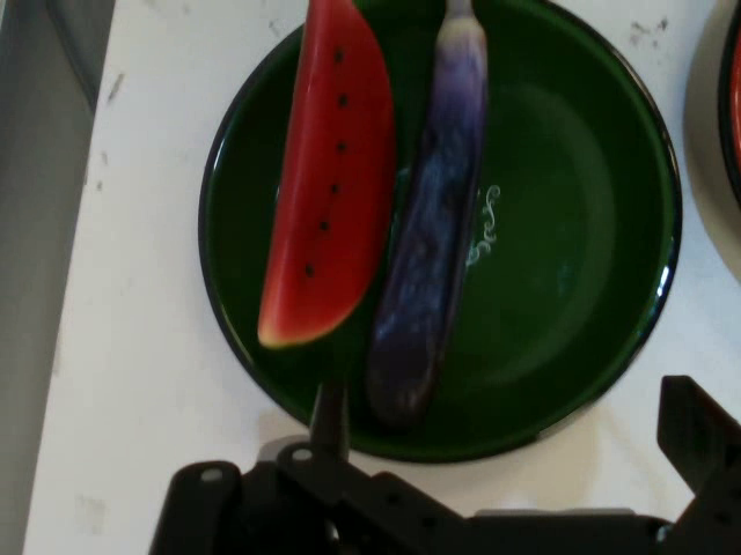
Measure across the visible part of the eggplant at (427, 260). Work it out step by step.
Real size ≈ 18.8 cm
Edges: (390, 427), (480, 24)
Apparent size = √((480 - 390)² + (427 - 24)²) = 413 px
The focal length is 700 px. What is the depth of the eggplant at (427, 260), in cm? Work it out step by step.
Depth = focal length × real size / apparent size = 700 × 18.8 / 413 = 31.9 cm
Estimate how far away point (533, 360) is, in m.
0.334
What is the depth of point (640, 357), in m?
0.327
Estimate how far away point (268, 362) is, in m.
0.344
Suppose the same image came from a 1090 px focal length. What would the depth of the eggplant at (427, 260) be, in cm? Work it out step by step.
Depth = focal length × real size / apparent size = 1090 × 18.8 / 413 = 49.6 cm
